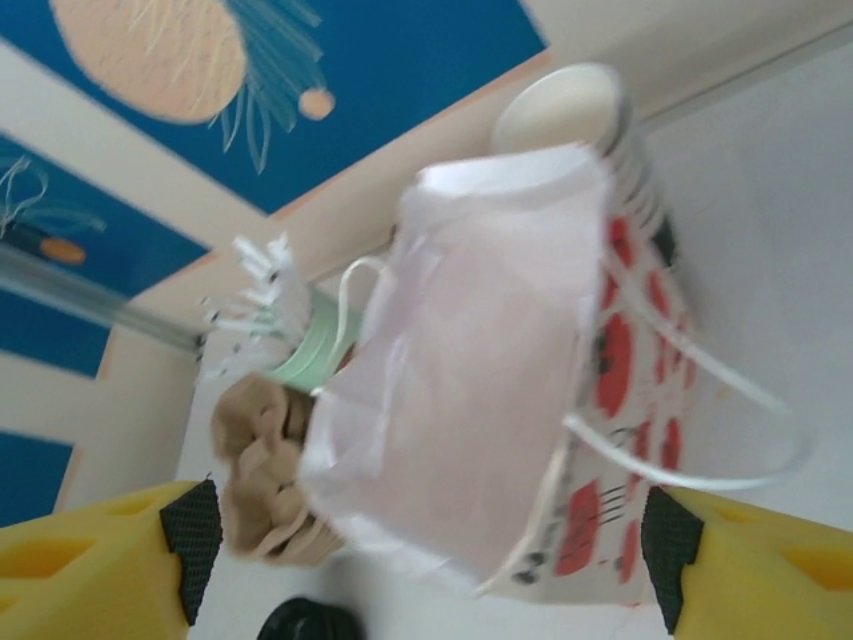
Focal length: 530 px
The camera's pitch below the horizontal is 45°.
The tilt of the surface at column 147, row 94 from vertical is 0°.
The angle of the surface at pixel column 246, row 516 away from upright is 2°.
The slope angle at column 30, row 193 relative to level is 89°.
